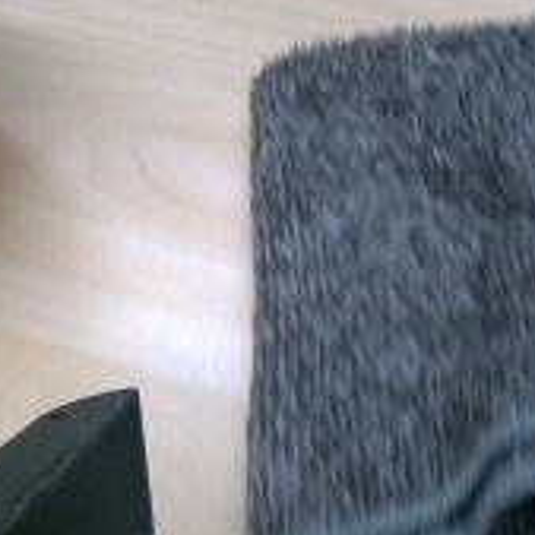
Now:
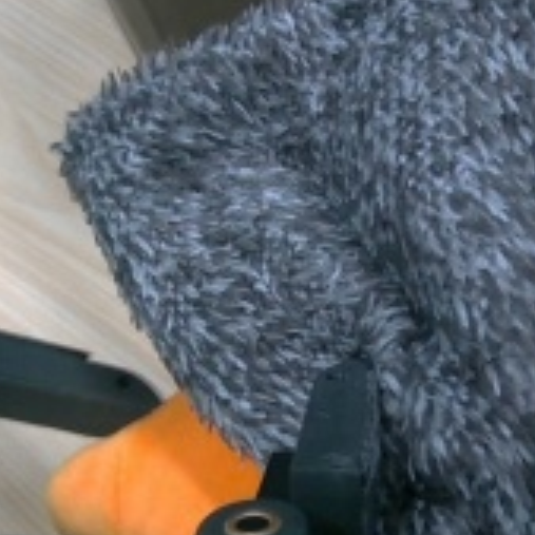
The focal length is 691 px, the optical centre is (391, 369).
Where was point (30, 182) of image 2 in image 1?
out of view
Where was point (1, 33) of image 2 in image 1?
out of view
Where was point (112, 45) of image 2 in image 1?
out of view
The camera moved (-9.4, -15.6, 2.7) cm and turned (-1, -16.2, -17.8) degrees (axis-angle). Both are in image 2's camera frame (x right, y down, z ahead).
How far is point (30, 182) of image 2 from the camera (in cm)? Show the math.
Match in image 1: out of view, so can't triangulate
Estimated depth ≈ 29.2 cm
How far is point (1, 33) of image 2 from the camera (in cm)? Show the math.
Match in image 1: out of view, so can't triangulate
Estimated depth ≈ 34.6 cm
